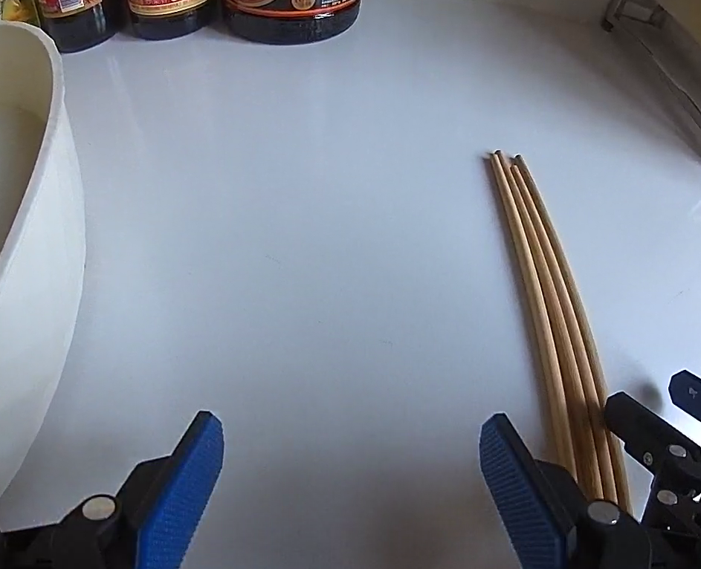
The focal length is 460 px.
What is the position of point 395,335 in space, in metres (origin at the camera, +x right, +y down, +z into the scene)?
(0.018, 0.021, 0.187)

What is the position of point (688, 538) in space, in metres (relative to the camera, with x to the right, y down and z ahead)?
(0.072, 0.053, 0.065)

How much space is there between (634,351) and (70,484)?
26.4cm

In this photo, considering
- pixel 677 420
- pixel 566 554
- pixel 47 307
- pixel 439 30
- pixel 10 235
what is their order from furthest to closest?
pixel 439 30 > pixel 677 420 > pixel 47 307 > pixel 10 235 > pixel 566 554

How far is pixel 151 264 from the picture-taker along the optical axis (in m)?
0.191

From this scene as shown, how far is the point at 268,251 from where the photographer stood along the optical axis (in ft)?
0.658

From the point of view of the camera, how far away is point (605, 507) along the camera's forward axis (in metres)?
0.070

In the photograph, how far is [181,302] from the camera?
18.4cm

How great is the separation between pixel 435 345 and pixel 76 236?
0.505 ft

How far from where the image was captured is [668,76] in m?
0.310

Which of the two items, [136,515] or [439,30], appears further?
[439,30]

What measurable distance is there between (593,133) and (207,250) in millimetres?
265

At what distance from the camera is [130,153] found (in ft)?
0.729

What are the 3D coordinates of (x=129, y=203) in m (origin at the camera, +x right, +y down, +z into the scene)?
(-0.110, -0.041, 0.206)

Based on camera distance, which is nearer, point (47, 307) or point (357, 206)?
point (47, 307)

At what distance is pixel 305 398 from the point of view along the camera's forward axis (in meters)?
0.171

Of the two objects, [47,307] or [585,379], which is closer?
[47,307]

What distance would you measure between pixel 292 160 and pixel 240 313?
90mm

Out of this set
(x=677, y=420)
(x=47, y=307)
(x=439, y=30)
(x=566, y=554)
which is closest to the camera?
(x=566, y=554)

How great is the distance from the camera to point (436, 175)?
23.4cm

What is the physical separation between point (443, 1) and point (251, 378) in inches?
14.12

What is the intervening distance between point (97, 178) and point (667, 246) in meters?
0.337

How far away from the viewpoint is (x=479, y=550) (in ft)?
0.483
